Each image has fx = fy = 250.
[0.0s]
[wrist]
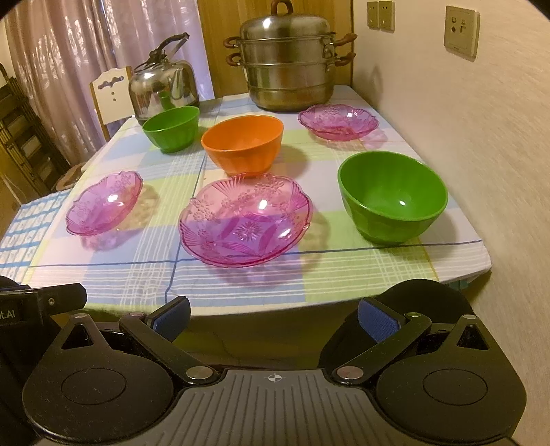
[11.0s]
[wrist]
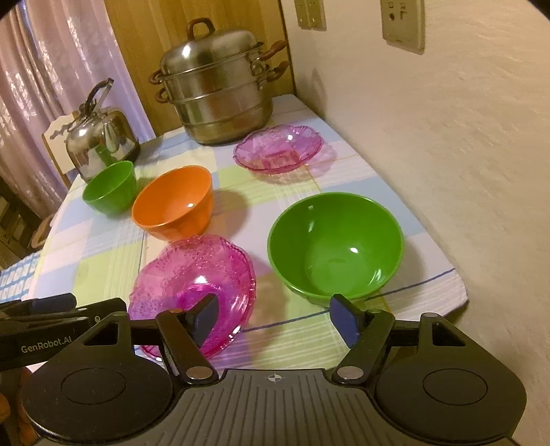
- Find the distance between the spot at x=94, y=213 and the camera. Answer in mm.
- About 556 mm from the camera.
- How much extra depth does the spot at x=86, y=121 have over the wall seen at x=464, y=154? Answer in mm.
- Close to 311 mm.
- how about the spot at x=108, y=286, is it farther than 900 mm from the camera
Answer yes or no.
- no
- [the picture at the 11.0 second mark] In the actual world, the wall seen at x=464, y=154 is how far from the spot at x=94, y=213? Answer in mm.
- It's about 762 mm.
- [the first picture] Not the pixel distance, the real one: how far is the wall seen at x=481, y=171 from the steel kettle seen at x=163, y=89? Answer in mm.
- That's roughly 800 mm.
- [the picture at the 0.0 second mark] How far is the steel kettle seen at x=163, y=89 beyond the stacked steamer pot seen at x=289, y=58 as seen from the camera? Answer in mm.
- It's 96 mm farther away.
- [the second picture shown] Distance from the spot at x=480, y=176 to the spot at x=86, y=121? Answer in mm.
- My estimate is 870 mm.
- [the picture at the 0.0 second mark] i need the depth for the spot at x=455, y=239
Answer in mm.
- Looks like 318 mm.
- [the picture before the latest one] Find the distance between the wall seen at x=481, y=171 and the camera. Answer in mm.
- I'd estimate 294 mm.
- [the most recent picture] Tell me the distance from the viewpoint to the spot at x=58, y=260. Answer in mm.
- Depth: 467 mm.
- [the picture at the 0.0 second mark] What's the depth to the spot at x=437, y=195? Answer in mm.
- I'd estimate 289 mm.
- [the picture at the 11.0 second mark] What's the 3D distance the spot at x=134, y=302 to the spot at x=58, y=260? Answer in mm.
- Roughly 374 mm.
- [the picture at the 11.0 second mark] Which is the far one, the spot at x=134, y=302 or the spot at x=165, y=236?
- The spot at x=165, y=236, by depth.
